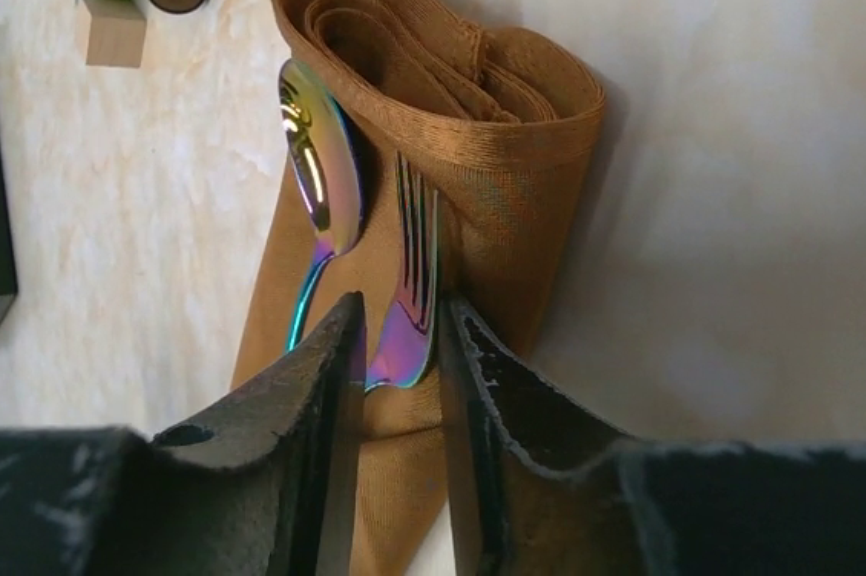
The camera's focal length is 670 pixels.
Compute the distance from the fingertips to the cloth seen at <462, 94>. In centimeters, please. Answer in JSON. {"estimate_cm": 4.8}
